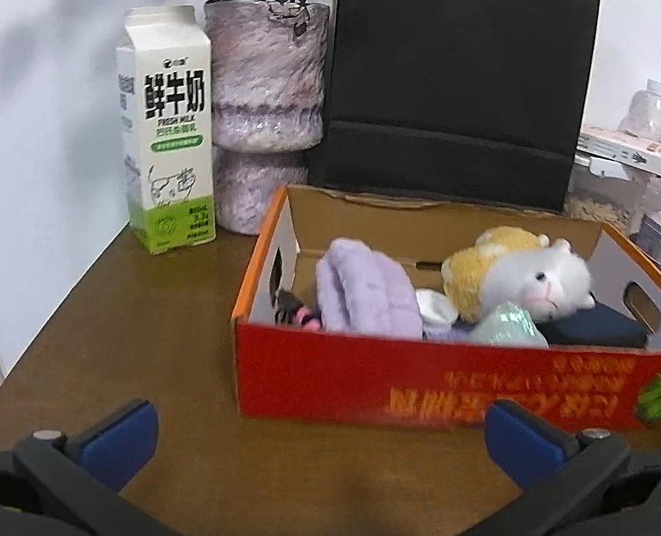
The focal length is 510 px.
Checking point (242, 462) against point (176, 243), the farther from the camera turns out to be point (176, 243).
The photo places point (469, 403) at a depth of 0.288m.
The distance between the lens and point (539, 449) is 0.104m.
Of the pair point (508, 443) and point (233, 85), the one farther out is point (233, 85).
